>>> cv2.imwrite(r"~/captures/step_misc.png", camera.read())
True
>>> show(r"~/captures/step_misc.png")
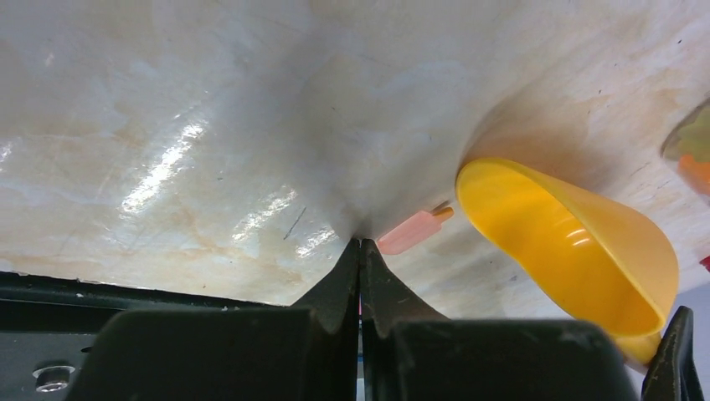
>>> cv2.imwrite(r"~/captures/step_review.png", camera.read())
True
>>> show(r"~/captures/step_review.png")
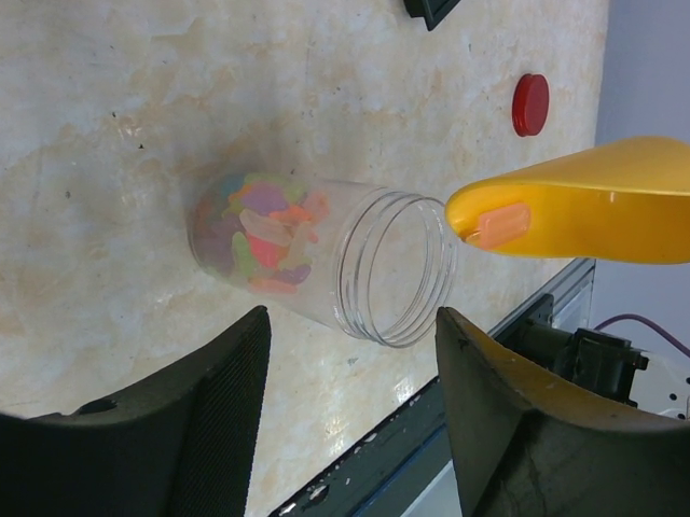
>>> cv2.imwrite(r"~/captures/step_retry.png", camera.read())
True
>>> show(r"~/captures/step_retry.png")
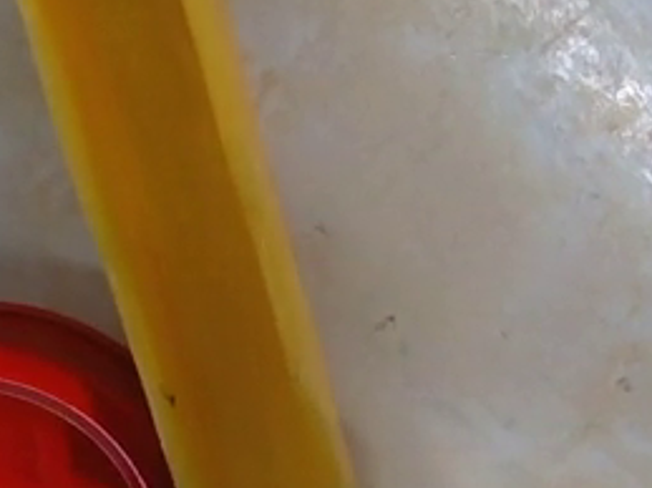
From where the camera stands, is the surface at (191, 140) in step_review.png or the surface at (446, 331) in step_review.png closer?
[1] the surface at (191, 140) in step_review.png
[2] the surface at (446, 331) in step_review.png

[2] the surface at (446, 331) in step_review.png

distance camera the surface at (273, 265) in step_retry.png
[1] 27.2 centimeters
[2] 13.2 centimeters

[2] 13.2 centimeters

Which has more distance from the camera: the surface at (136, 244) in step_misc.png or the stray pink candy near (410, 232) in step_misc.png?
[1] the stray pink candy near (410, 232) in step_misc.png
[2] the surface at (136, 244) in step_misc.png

[1] the stray pink candy near (410, 232) in step_misc.png

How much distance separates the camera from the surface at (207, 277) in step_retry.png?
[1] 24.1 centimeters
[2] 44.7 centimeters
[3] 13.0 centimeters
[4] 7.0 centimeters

[3] 13.0 centimeters

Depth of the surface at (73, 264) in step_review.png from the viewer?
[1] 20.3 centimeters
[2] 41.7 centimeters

[1] 20.3 centimeters

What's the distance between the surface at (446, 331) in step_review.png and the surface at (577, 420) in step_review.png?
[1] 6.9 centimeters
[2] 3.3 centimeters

[1] 6.9 centimeters

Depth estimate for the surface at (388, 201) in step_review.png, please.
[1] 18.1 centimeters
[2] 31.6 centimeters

[1] 18.1 centimeters

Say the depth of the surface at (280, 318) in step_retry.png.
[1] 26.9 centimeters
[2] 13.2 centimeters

[2] 13.2 centimeters

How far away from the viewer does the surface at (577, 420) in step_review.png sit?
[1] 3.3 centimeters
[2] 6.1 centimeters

[2] 6.1 centimeters

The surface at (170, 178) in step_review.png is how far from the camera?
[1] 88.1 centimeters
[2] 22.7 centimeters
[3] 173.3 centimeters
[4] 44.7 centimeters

[2] 22.7 centimeters

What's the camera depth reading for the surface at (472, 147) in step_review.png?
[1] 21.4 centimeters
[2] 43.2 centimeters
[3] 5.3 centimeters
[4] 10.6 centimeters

[2] 43.2 centimeters

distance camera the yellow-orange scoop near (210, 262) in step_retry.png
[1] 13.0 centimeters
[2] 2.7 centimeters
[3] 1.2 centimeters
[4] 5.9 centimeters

[1] 13.0 centimeters

